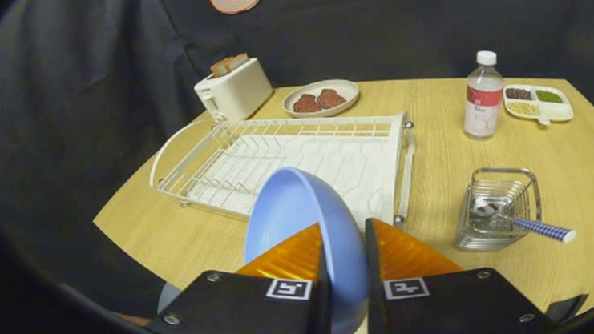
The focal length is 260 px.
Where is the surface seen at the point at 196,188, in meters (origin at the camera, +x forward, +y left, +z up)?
(0.531, 0.214, -0.057)

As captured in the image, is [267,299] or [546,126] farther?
[546,126]

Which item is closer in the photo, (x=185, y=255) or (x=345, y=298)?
(x=345, y=298)

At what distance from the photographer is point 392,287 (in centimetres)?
7.5

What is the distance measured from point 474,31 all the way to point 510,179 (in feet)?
1.565

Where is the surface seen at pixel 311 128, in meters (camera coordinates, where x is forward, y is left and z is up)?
(0.564, -0.030, 0.095)

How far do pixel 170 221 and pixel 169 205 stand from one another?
5.1 centimetres

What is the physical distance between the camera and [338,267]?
10.7cm

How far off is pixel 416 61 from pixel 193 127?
0.702 meters

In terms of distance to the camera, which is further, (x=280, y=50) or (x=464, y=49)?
(x=280, y=50)

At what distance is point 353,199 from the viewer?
1.256 ft

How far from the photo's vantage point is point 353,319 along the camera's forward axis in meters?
0.102

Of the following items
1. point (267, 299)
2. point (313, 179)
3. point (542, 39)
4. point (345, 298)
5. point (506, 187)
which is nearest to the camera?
point (267, 299)

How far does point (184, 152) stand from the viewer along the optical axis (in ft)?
2.239

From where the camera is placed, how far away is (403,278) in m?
0.084

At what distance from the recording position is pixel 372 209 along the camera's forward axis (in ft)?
1.162

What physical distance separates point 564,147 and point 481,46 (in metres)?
0.378

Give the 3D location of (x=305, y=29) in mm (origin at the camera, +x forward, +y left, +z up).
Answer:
(663, -11, 454)

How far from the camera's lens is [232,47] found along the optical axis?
836mm

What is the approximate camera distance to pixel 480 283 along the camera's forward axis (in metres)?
0.064

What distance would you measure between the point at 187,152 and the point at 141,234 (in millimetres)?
288

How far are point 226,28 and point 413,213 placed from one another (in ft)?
2.885

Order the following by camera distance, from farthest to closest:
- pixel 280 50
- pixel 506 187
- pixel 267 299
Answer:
pixel 280 50, pixel 506 187, pixel 267 299
